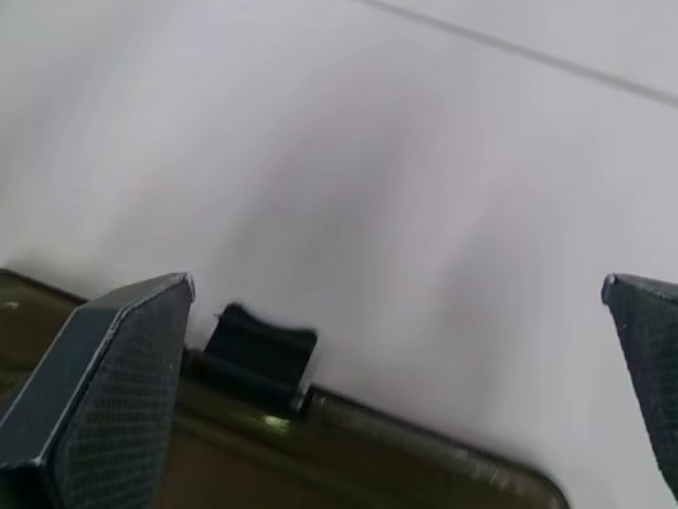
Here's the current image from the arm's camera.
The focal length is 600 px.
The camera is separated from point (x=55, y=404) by 6 centimeters.
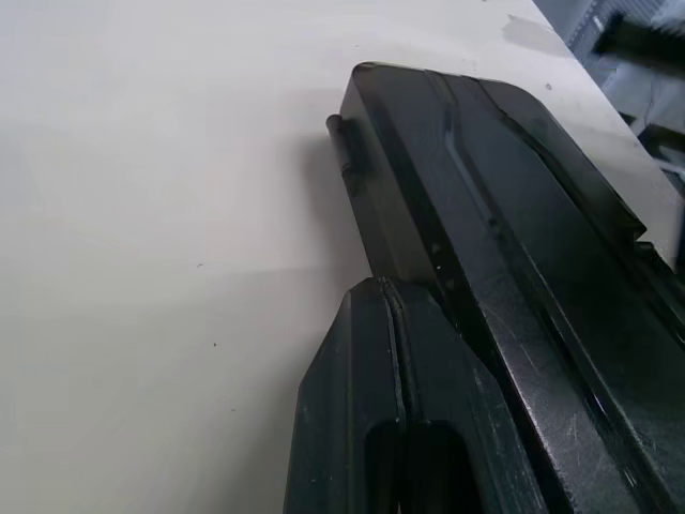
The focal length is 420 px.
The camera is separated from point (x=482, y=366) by 7 centimeters.
